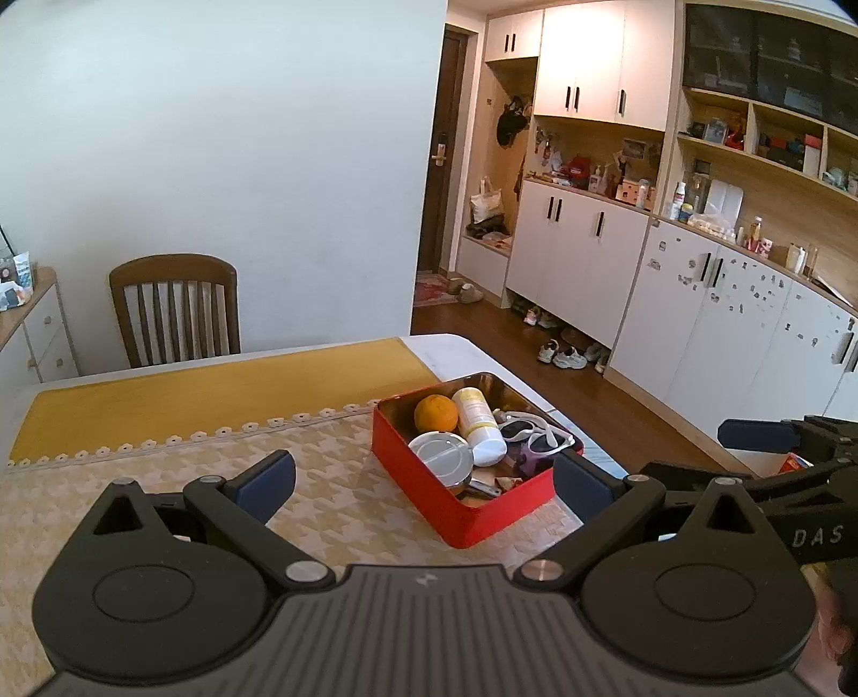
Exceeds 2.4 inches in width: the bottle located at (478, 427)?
no
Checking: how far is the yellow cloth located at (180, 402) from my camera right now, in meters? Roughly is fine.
0.49 meters
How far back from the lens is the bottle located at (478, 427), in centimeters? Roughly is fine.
46 centimeters
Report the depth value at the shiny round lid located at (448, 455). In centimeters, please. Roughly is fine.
42 centimeters
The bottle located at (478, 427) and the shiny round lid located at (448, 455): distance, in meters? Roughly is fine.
0.06 meters
